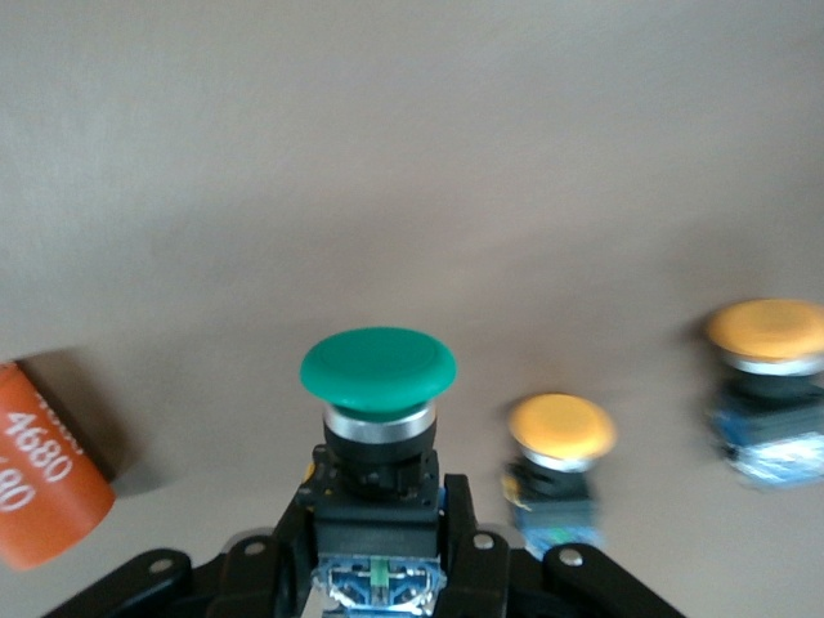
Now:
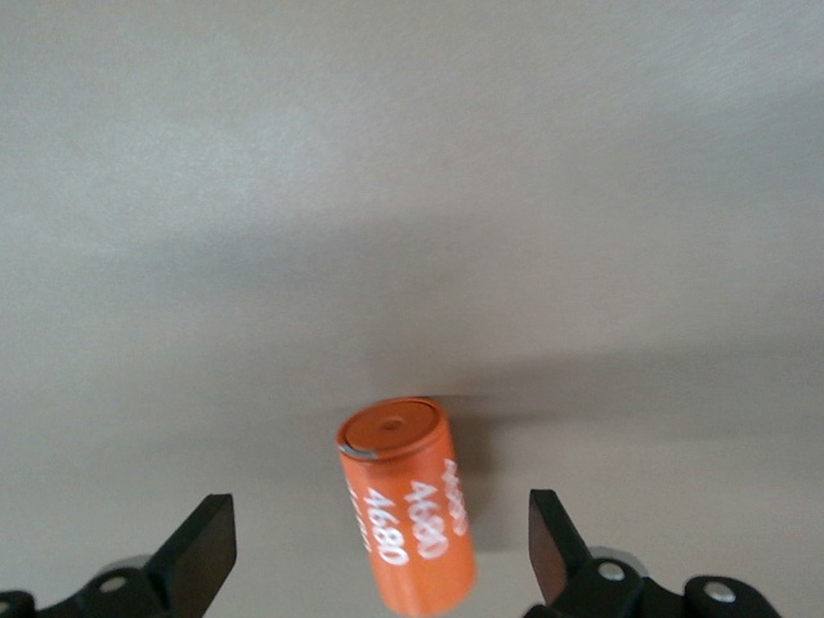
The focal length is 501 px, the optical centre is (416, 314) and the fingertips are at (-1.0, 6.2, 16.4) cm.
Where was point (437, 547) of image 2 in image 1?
[18, 498]
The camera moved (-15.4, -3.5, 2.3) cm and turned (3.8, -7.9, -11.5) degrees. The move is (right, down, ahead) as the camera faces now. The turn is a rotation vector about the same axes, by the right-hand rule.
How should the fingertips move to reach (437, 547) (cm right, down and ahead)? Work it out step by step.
In image 1: (18, 498)
Lens distortion: small
Without the rotation = (18, 498) rotated by (-3.8, 7.9, 11.5) degrees = (85, 446)
Shift in x = 85 - 437 = -352 px
Pixels from centre = 85 - 416 = -331 px
Depth = (focal length · move right - pixels from centre · move ahead) / shift = (501 · (-15.4) - (-331) · 2.3) / (-352) = (-7715.4 - (-761.3)) / (-352) = -6954.1 / (-352) = 19.8 cm
Right of the camera = (x - centre x) · depth / focal length = (437 - 416) · 19.8 / 501 = 0.8 cm
Down from the camera = (y - centre y) · depth / focal length = (547 - 314) · 19.8 / 501 = 9.2 cm
Offset = (right, down, depth) - fingertips = (0.8, 9.2, 19.8) - (-1.0, 6.2, 16.4) = (1.8, 3.0, 3.4) cm
Between the fingers? no
